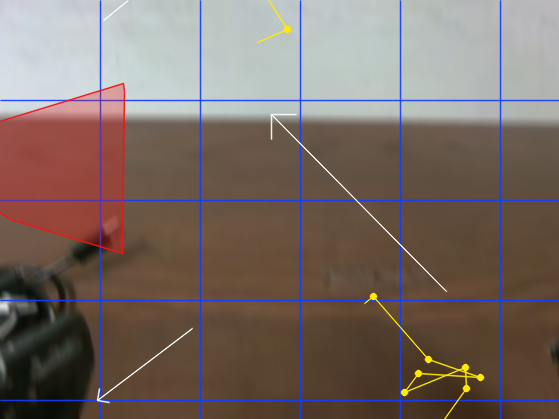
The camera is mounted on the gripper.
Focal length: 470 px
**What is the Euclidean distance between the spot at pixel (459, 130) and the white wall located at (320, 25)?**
Roughly 21.5 centimetres.

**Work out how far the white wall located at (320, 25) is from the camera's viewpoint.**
The depth is 53.9 centimetres.

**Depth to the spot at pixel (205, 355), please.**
Estimated at 30.3 centimetres.

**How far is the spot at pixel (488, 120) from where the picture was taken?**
Roughly 58.1 centimetres.

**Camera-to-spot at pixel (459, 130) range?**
Estimated at 56.4 centimetres.

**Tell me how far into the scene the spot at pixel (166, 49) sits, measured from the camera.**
57.1 centimetres or so.

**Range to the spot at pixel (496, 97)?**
It's roughly 56.3 centimetres from the lens.

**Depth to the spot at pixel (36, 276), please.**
That's 34.7 centimetres.

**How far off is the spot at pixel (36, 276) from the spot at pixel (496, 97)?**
The distance is about 53.3 centimetres.

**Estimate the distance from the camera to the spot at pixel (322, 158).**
About 51.6 centimetres.

